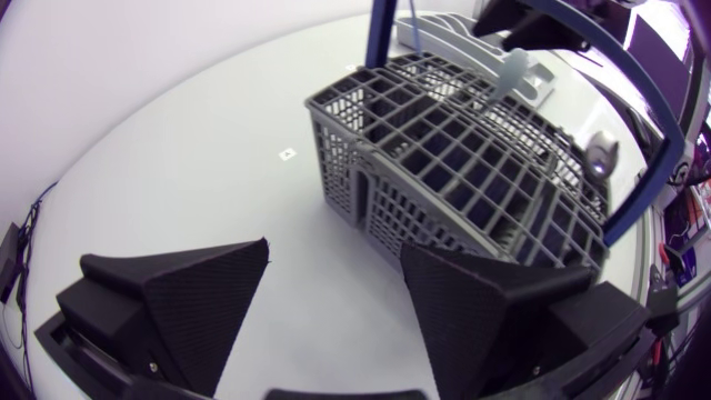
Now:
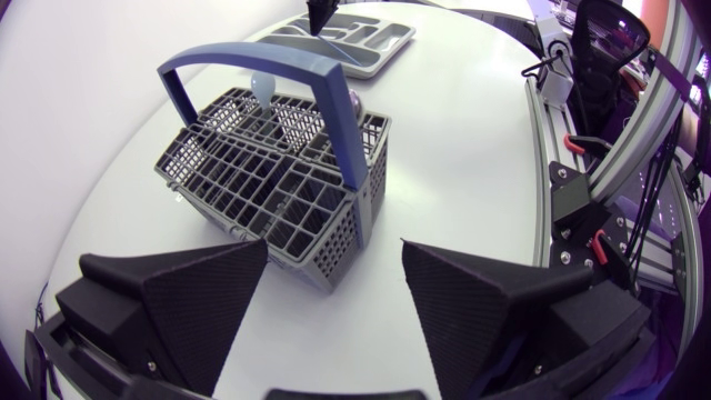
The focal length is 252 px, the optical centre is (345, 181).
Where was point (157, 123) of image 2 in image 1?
[262, 56]
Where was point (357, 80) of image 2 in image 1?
hidden
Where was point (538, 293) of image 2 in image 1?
on the gripper
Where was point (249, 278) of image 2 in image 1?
on the gripper
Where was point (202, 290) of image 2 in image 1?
on the gripper
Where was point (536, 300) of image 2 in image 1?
on the gripper
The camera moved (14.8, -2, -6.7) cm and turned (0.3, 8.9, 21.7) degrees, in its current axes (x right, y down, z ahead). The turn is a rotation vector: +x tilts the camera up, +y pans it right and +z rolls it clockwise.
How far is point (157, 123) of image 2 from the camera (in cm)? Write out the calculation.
Same point in image 1: (262, 56)
Lens distortion: too large to triangulate
Depth by eye: about 50.3 cm
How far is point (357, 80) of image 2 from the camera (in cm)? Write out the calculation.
Same point in image 1: hidden, so can't triangulate
Depth by eye: about 47.1 cm
